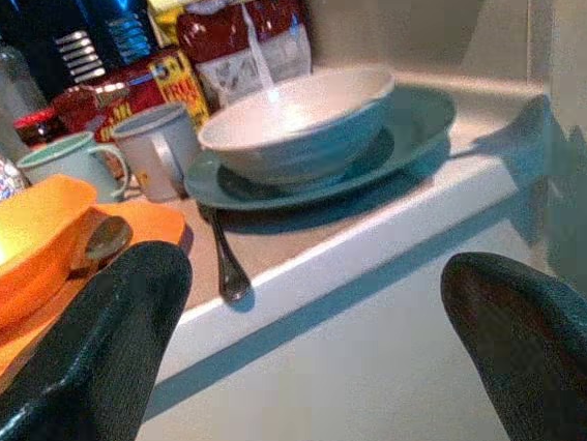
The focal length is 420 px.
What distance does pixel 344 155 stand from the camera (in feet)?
0.965

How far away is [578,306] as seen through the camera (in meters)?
0.071

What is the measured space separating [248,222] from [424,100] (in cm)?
18.4

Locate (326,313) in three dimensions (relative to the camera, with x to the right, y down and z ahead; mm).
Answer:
(25, 69, 313)

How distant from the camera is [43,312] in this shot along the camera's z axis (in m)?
0.293

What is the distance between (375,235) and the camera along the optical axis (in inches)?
11.26

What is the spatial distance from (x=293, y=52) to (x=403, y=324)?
1.265 ft

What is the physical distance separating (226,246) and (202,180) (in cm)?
8.5

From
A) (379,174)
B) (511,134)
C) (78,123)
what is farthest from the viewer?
(78,123)

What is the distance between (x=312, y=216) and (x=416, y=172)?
88mm

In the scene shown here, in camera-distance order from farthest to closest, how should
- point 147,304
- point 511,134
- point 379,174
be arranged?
point 511,134 → point 379,174 → point 147,304

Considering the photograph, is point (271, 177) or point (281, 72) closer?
point (271, 177)

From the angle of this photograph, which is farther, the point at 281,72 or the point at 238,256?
the point at 281,72

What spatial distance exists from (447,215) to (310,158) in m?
0.110

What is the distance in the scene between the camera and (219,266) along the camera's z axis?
0.284m

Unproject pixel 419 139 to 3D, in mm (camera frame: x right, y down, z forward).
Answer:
(99, -63, 331)

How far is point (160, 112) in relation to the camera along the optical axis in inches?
17.55

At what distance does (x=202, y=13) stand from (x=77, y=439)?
56.2cm

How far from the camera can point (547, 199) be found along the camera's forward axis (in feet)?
1.160

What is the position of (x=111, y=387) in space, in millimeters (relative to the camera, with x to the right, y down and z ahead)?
(-29, 27, 66)

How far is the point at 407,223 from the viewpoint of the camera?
0.293 metres

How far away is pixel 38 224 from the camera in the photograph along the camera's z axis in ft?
1.163

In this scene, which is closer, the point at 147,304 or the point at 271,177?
the point at 147,304
